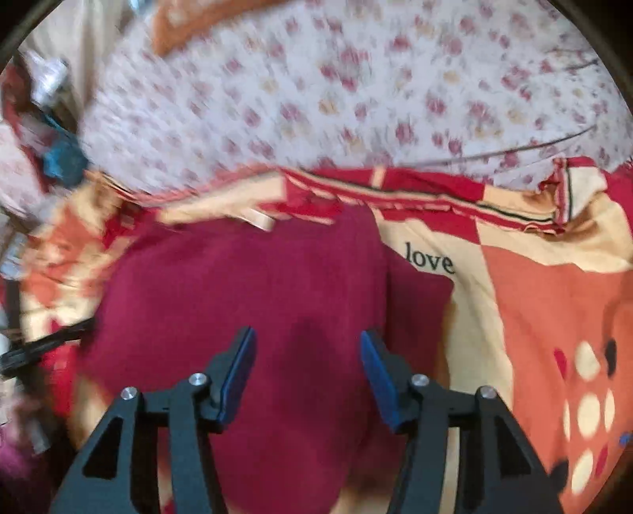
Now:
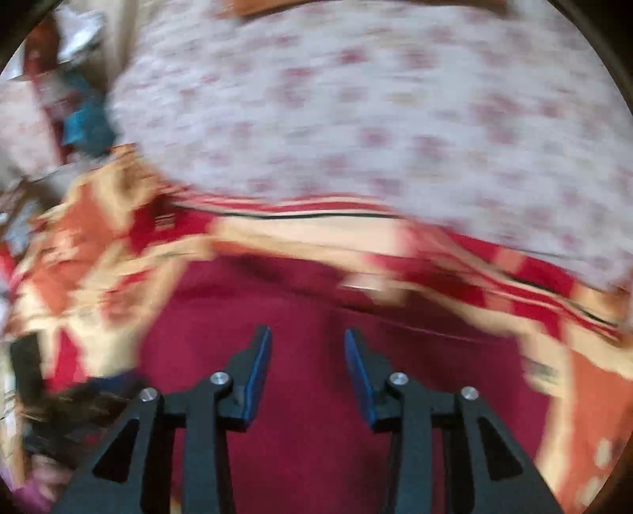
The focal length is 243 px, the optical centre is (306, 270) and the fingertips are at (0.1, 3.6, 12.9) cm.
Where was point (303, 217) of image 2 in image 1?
[216, 190]
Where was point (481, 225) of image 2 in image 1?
[349, 157]
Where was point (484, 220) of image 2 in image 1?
[351, 152]
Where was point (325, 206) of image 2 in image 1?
[231, 179]
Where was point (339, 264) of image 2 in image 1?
[240, 214]
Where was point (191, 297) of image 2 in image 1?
[139, 264]
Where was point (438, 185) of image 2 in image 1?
[306, 138]
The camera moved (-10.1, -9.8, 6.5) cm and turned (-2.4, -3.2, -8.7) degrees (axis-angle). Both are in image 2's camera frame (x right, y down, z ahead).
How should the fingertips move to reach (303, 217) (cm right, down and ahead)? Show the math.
In image 1: (216, 190)
Lens distortion: too large to triangulate
Depth ≈ 30.5 cm
Right of the camera = (x − centre x) × depth / focal length = (303 − 306) × 30.5 / 243 = -0.4 cm
Down from the camera = (y − centre y) × depth / focal length = (217 − 270) × 30.5 / 243 = -6.7 cm
From the fingertips = (right, down, depth) − fingertips = (-0.4, -6.7, 30.5) − (0.1, 3.6, 12.9) = (-0.5, -10.3, 17.6) cm
Between the fingers? no
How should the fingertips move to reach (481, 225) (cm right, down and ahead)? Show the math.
In image 1: (349, 157)
Lens distortion: too large to triangulate
Depth ≈ 21.4 cm
Right of the camera ≈ 19.4 cm
Down from the camera ≈ -4.9 cm
From the fingertips = (right, down, depth) − fingertips = (19.4, -4.9, 21.4) − (0.1, 3.6, 12.9) = (19.3, -8.5, 8.5) cm
Between the fingers? no
